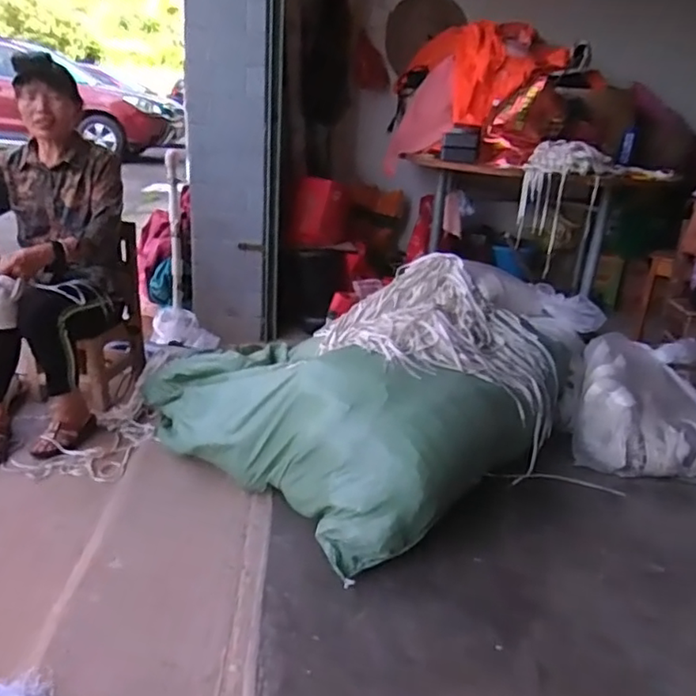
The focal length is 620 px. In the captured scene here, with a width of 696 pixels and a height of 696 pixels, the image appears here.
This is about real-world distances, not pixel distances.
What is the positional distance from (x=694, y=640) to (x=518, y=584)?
34.7 centimetres

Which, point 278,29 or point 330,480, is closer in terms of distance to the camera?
point 330,480

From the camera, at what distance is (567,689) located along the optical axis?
3.759ft

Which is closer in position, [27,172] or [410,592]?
[410,592]

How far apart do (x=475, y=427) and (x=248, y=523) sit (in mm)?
609

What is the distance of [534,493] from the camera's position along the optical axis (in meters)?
1.728

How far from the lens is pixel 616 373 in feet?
6.130

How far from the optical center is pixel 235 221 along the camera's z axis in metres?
2.543

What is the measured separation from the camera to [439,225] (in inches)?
111.62

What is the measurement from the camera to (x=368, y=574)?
1.354 m

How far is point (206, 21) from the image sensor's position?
223.0 cm

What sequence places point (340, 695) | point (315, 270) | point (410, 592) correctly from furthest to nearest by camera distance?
point (315, 270) > point (410, 592) > point (340, 695)

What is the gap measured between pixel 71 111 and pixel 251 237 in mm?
845

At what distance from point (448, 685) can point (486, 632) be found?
188mm

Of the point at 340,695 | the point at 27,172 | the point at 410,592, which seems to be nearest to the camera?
the point at 340,695

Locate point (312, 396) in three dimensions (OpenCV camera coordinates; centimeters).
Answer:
(-8.2, 11.0, 140.1)

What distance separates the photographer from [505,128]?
94.82 inches

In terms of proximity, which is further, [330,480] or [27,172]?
[27,172]

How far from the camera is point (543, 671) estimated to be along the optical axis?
3.858 ft

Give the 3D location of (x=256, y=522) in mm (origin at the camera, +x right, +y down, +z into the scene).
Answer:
(-227, 434, 1537)

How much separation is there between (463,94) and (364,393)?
5.956 ft

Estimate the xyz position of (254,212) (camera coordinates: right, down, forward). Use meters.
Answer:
(-0.383, -0.554, 2.527)

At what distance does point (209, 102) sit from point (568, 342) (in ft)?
5.177
